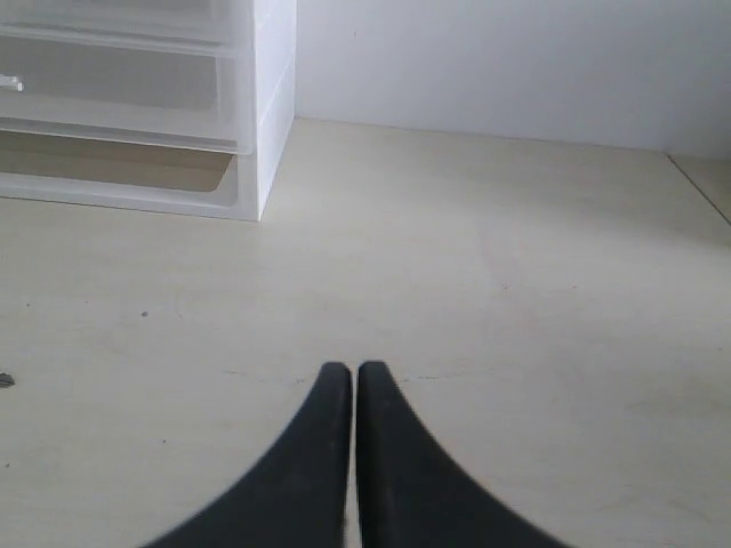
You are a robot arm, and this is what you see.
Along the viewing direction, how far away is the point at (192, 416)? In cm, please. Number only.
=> 31.1
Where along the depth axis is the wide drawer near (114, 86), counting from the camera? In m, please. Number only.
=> 0.424
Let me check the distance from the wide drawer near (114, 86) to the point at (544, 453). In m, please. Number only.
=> 0.386
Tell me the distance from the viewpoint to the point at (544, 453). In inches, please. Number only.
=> 12.2
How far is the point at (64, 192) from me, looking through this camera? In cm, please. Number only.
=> 47.9
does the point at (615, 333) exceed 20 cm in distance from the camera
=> Yes
